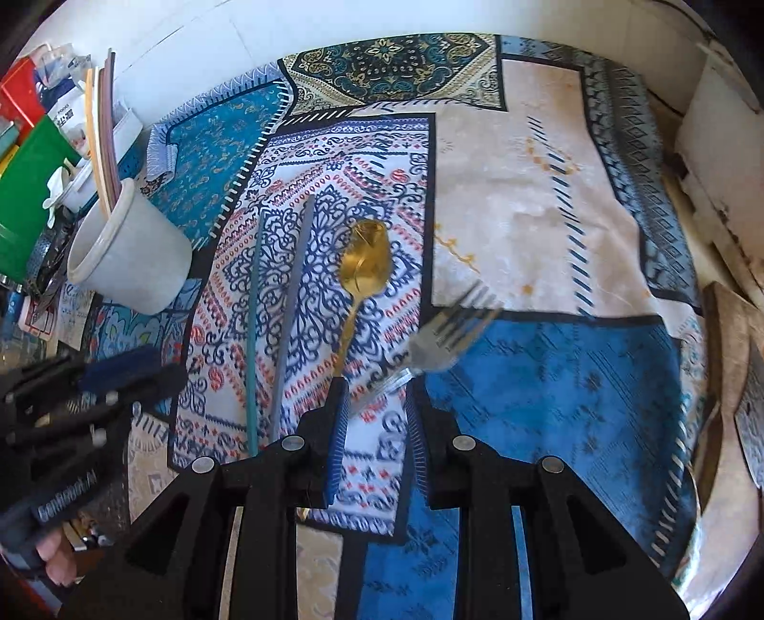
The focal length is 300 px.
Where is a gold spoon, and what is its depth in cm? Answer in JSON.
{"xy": [367, 263], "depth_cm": 16.9}
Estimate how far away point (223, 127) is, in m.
0.302
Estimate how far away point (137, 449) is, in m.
0.171
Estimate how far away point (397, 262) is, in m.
0.179
